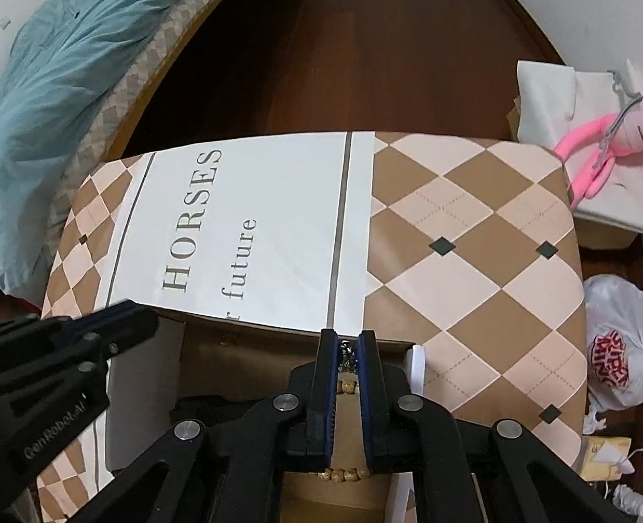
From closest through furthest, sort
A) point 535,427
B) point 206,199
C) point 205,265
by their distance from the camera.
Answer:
point 535,427 → point 205,265 → point 206,199

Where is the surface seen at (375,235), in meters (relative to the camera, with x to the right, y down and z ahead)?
(0.039, -0.019, 0.231)

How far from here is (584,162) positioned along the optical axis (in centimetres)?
44.4

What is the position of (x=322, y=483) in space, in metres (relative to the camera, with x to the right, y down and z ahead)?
(-0.002, 0.150, 0.180)

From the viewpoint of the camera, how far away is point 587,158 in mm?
447

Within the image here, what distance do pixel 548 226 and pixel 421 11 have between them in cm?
133.9

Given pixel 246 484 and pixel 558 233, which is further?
pixel 558 233

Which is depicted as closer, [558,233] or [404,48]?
[558,233]

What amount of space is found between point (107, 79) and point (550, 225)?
0.658 meters

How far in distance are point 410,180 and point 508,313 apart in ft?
0.413

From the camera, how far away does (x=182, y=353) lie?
231 mm

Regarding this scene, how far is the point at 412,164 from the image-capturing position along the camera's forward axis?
24.4cm

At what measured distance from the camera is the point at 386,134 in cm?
25.9

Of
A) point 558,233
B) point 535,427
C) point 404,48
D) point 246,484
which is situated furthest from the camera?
point 404,48

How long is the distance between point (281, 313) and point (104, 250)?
8.80 inches

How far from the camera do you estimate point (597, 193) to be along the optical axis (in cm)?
42.6

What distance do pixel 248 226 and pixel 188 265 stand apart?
0.063 metres

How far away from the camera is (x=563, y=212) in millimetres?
202

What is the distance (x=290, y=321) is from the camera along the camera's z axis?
224 mm

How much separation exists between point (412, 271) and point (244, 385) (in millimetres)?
144

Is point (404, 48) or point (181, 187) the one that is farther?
point (404, 48)

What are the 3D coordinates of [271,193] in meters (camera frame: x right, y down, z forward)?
(-0.042, -0.056, 0.263)

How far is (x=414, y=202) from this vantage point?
0.764 ft
